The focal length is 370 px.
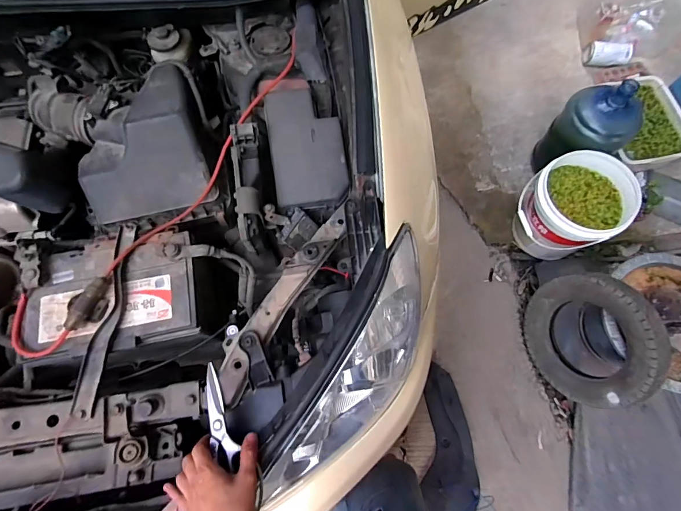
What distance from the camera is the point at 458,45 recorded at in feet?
6.707

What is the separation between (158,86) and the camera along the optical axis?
611 millimetres

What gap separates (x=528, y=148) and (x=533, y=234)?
514 mm

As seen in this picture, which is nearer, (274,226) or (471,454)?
(274,226)

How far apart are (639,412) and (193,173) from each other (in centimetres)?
177.4

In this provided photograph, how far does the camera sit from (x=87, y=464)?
0.587 m

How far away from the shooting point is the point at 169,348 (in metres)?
0.762

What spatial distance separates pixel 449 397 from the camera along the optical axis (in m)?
1.401

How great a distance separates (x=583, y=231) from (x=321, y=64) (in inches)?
42.89

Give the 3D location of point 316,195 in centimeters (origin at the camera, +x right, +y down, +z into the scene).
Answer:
(-4.0, -10.2, 63.0)

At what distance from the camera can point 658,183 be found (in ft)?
5.262

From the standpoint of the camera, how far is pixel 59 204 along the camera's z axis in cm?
66.3

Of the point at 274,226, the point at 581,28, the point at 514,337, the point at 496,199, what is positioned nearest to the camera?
the point at 274,226

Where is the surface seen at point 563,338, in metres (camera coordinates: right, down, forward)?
(0.874, 0.323, 1.479)

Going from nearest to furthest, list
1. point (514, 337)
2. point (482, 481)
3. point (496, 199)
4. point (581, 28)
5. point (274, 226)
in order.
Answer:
point (274, 226), point (482, 481), point (514, 337), point (496, 199), point (581, 28)

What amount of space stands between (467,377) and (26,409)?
1.311 m

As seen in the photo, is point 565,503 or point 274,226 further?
point 565,503

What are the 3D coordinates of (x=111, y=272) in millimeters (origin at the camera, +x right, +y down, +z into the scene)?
(-351, 25, 576)

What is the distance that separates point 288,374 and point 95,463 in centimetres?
33.4

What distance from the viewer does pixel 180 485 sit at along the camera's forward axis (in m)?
0.495

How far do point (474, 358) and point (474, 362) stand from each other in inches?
0.59

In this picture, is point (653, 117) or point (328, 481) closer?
point (328, 481)

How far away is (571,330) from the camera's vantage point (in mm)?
1508
